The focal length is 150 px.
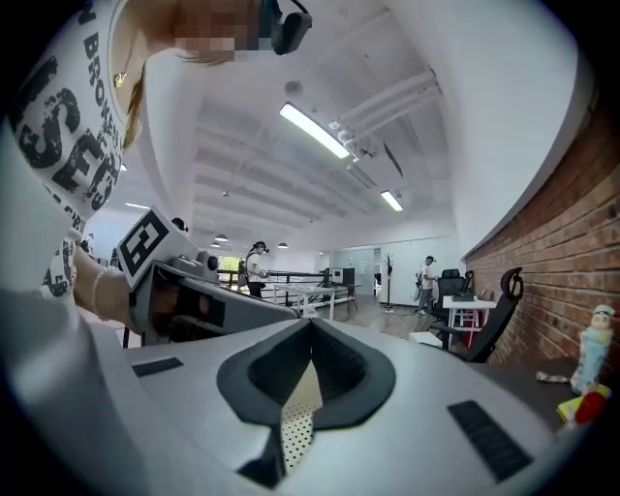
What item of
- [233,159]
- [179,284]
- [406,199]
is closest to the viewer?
[179,284]

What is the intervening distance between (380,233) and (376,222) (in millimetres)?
487

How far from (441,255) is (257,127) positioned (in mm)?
5426

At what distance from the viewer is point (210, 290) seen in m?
0.101

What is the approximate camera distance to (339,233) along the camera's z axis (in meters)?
6.278

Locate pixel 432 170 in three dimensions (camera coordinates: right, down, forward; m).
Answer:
(2.500, -1.598, 2.339)

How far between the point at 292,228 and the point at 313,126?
5243 millimetres

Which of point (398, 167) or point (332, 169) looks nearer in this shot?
point (398, 167)

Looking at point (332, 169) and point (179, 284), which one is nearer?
point (179, 284)

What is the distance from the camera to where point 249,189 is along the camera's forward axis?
4.478 m

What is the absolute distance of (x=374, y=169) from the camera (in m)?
2.213

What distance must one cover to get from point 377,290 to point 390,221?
2520mm

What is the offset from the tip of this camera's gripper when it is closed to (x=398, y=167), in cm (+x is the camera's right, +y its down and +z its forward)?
(154.7, -147.7, 210.9)

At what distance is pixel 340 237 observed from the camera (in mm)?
6200

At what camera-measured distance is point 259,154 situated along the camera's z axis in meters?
2.737

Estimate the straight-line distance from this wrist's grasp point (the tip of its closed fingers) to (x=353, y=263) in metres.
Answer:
5.876

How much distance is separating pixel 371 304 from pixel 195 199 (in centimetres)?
765.9

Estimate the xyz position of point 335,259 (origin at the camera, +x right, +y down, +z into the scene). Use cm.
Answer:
(98.4, 54.5, 619.1)

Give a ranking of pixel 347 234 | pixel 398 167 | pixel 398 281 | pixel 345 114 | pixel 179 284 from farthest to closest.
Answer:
pixel 347 234 → pixel 398 281 → pixel 398 167 → pixel 345 114 → pixel 179 284

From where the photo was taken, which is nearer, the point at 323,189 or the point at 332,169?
the point at 332,169

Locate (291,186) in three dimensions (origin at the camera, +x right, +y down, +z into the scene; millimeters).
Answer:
(-676, -1879, 4359)

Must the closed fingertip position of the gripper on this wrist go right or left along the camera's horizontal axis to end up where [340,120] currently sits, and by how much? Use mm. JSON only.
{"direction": "right", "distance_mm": 332}

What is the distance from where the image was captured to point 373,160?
2.000 metres

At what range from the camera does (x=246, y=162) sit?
125.09 inches

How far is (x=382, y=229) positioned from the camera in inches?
196.06

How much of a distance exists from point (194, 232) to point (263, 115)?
597.8cm

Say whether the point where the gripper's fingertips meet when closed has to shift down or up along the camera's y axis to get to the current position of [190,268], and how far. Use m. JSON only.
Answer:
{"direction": "up", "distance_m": 0.031}
